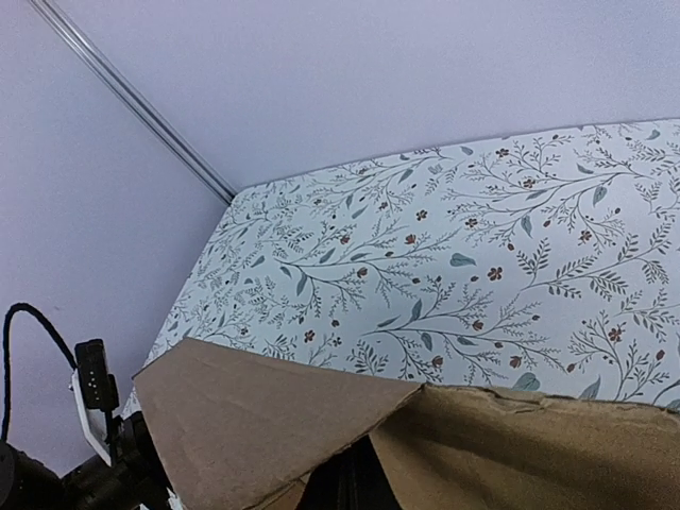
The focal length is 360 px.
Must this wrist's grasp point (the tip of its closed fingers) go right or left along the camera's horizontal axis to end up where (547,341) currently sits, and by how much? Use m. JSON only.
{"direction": "right", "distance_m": 0.186}

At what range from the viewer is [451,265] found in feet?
1.299

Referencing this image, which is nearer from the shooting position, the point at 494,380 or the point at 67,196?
the point at 494,380

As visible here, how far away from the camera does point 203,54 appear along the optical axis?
0.524 meters

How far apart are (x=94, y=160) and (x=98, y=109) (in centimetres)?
11.3

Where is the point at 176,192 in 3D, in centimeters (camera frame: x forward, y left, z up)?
(76.5, 37.7, 13.8)

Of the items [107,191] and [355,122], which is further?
[107,191]

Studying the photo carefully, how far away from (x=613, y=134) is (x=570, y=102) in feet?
0.236

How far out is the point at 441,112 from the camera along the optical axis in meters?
0.486

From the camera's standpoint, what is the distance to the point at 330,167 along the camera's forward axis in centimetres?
66.8

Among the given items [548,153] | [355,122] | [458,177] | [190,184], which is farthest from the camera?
[190,184]

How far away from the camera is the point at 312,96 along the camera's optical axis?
1.775ft

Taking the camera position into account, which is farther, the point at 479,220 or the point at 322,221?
the point at 322,221

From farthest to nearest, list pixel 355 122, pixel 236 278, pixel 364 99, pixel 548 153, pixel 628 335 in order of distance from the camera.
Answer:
1. pixel 236 278
2. pixel 355 122
3. pixel 364 99
4. pixel 548 153
5. pixel 628 335

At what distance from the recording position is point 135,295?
2.220 feet

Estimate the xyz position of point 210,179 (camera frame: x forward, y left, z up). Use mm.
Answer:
(817, 312, 177)

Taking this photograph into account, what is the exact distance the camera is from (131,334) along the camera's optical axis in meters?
0.660

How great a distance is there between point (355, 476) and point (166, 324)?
0.704 meters

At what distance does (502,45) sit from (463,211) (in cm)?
21.8

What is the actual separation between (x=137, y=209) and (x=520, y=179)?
715 mm

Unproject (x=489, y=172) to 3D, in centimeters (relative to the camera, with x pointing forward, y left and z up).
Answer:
(44.5, -19.5, 10.6)

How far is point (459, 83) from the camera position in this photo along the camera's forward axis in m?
0.434

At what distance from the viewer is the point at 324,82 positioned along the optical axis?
51.0cm

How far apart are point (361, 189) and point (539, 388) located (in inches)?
15.73

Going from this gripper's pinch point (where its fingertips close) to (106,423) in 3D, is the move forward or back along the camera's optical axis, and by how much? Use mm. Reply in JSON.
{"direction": "forward", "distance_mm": 135}

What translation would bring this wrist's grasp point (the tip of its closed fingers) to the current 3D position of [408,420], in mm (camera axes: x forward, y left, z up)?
(29, -23, -9)

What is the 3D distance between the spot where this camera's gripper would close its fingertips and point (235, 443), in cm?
3.4
